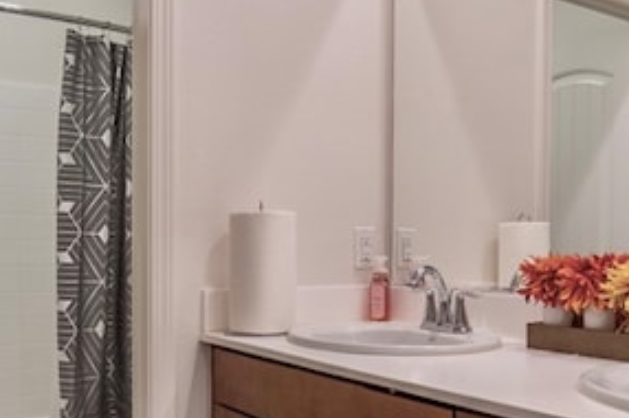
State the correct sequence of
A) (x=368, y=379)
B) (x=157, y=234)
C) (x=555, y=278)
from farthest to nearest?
(x=157, y=234)
(x=555, y=278)
(x=368, y=379)

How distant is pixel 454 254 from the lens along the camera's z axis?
77.8 inches

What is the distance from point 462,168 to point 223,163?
615mm

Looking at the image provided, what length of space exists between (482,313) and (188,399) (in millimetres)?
733

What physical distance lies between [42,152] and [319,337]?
184cm

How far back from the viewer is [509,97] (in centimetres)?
187

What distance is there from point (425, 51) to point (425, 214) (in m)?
0.44

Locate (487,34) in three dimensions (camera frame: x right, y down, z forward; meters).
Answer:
(0.44, -0.44, 1.94)

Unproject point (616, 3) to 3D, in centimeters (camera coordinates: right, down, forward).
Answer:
(63, -43, 159)

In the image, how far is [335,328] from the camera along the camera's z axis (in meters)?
1.85

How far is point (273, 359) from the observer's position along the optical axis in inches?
61.1

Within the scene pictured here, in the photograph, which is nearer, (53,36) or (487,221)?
(487,221)

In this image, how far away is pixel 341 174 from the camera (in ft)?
6.79

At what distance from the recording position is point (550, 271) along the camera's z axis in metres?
1.52

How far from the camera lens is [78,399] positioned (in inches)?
97.5

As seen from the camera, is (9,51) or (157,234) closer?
(157,234)

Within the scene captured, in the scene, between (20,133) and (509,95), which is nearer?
(509,95)

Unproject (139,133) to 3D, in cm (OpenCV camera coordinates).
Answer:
(-40, -17, 181)

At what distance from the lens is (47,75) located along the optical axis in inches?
122

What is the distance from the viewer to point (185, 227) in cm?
181

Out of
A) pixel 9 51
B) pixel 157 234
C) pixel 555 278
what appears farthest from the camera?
pixel 9 51

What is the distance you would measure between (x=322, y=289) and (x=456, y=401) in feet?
3.05

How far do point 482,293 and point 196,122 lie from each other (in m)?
0.80
